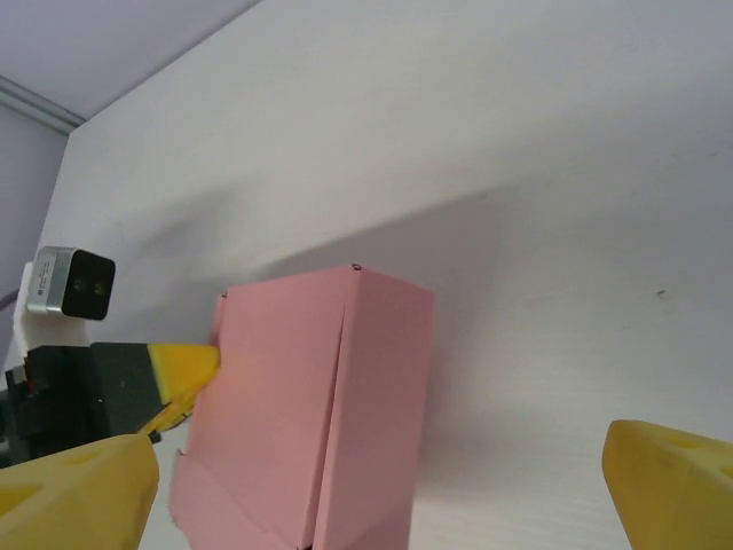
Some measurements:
For the fingertips to be even with the box near column 298, row 411, the arm must advance 5.6 cm.
The lateral move that lines the hand up with the box near column 298, row 411 is 2.7 cm to the left.
